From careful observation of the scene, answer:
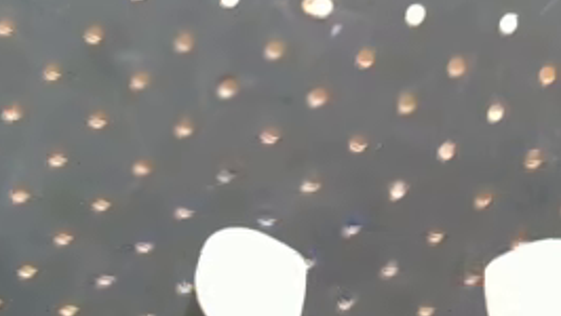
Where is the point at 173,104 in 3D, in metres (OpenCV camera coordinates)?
(-0.030, -0.015, 0.207)

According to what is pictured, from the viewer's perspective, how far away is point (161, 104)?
207 mm

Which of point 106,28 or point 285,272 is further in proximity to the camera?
point 106,28

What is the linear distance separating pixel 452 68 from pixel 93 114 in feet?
0.349

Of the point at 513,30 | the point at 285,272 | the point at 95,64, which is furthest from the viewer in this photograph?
the point at 95,64

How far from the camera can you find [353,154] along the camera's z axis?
20.3 centimetres

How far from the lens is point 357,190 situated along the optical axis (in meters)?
0.205

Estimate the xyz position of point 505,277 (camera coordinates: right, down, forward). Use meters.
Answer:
(0.027, 0.014, 0.080)

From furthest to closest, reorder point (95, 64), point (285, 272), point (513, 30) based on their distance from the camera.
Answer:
point (95, 64), point (513, 30), point (285, 272)

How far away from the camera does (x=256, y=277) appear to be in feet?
0.263

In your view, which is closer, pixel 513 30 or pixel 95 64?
pixel 513 30

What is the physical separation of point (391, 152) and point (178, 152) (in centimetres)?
6.4

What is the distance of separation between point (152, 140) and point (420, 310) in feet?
0.323

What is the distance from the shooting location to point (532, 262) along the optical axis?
0.079m

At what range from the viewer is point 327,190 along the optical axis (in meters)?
0.207

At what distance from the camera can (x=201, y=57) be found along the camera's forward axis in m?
0.202

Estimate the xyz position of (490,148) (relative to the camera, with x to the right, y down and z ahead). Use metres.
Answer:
(0.062, -0.003, 0.195)

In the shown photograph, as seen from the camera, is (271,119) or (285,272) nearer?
(285,272)

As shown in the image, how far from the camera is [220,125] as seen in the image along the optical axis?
20.6 cm

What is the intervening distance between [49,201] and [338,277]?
93mm

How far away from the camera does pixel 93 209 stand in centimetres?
22.1

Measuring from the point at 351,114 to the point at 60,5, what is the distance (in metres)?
0.088

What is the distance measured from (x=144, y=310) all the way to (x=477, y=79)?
5.09 inches
